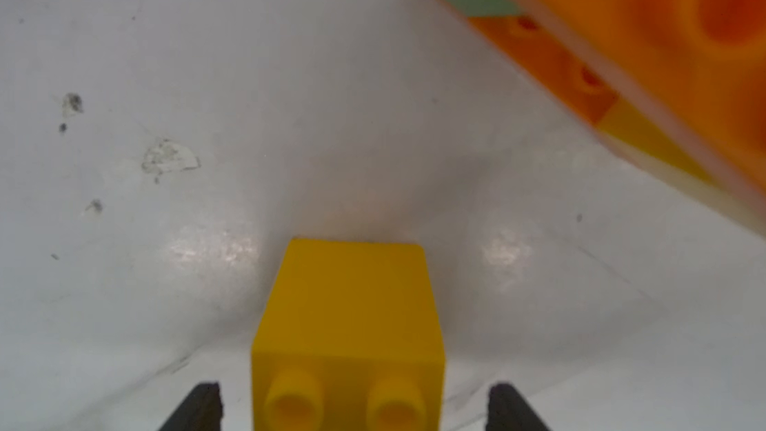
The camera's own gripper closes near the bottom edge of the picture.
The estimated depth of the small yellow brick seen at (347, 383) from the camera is 0.07 meters.
